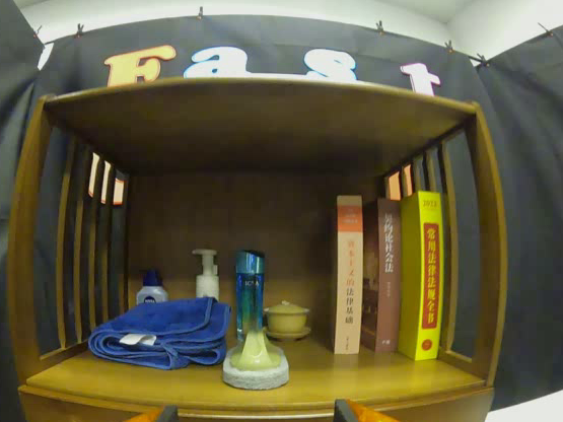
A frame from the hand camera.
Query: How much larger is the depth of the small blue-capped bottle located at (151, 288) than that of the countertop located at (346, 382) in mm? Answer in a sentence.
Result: Depth-wise, the small blue-capped bottle located at (151, 288) exceeds the countertop located at (346, 382) by 252 mm.
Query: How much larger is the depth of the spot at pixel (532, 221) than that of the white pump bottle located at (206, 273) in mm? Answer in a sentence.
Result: Depth-wise, the spot at pixel (532, 221) exceeds the white pump bottle located at (206, 273) by 435 mm.
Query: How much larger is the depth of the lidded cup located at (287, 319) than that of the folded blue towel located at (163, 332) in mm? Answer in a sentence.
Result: Depth-wise, the lidded cup located at (287, 319) exceeds the folded blue towel located at (163, 332) by 159 mm.
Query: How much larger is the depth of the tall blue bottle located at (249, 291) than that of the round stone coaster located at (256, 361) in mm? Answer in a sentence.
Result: Depth-wise, the tall blue bottle located at (249, 291) exceeds the round stone coaster located at (256, 361) by 264 mm.
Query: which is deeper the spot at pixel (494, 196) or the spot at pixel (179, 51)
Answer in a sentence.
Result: Of the spot at pixel (494, 196) and the spot at pixel (179, 51), the one farther from the camera is the spot at pixel (179, 51).
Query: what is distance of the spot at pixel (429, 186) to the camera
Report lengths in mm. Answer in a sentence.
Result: Measured from the camera, the spot at pixel (429, 186) is 511 mm away.
